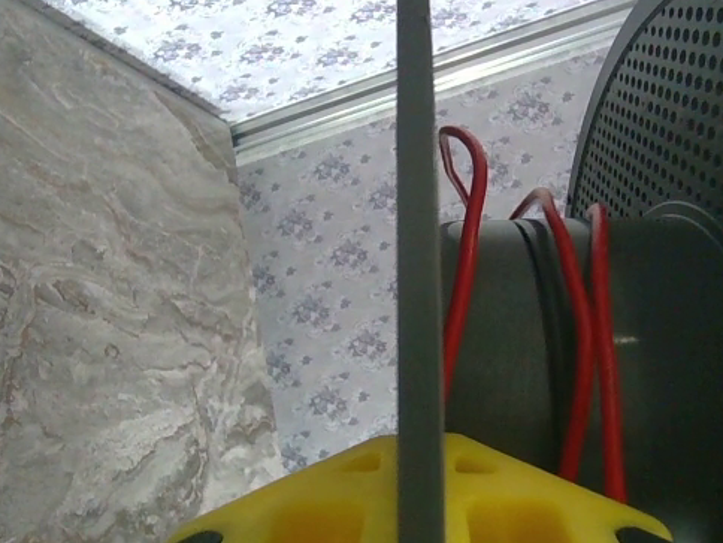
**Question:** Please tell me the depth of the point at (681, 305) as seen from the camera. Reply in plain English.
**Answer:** From where the picture was taken, the point at (681, 305) is about 11.5cm away.

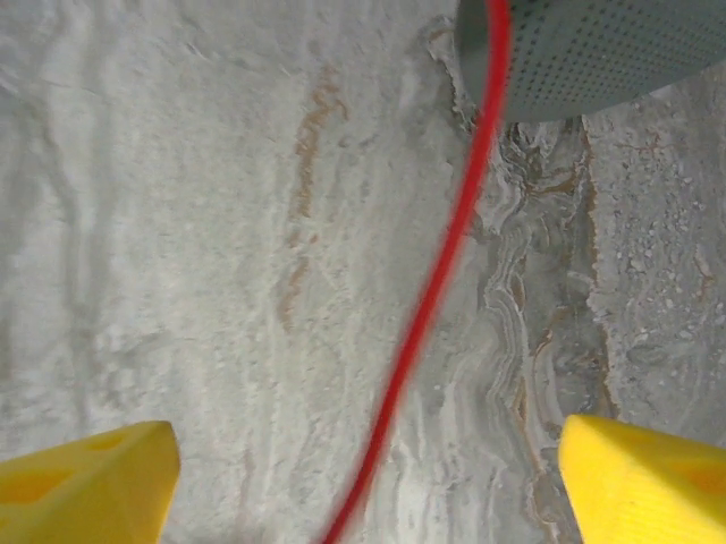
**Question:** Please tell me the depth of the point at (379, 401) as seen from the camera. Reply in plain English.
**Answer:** From where the picture was taken, the point at (379, 401) is about 20.4cm away.

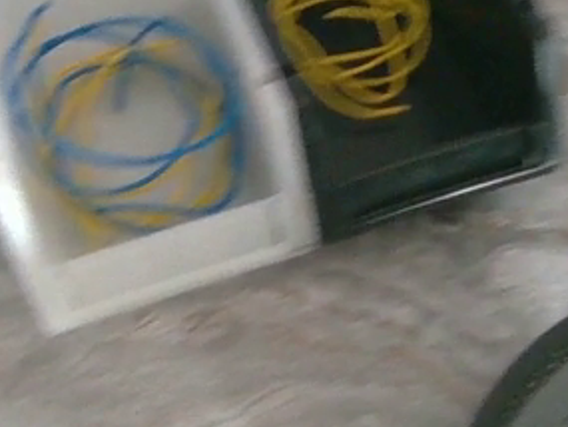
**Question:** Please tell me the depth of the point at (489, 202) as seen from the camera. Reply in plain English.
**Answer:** From where the picture was taken, the point at (489, 202) is about 38.6cm away.

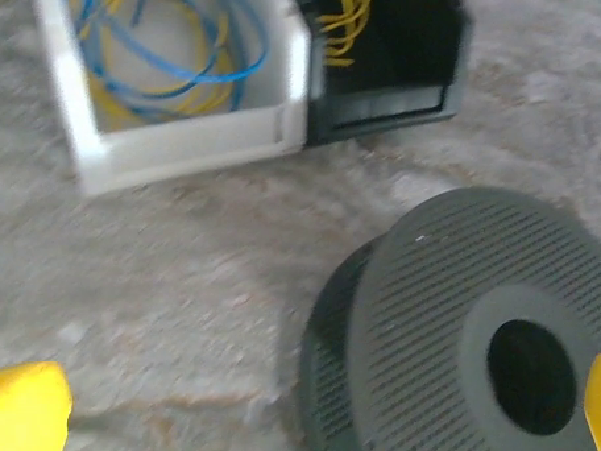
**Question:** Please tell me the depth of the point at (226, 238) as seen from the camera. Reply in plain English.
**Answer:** From where the picture was taken, the point at (226, 238) is about 29.6cm away.

